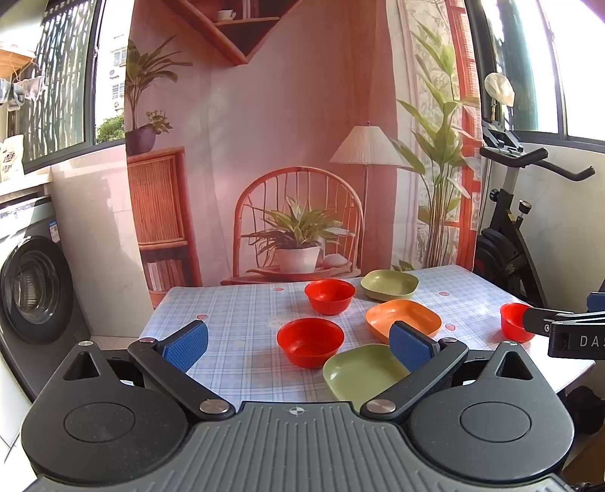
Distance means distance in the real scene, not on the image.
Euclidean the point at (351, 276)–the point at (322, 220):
0.234 metres
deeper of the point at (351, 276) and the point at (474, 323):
The point at (351, 276)
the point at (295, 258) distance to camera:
0.932 metres
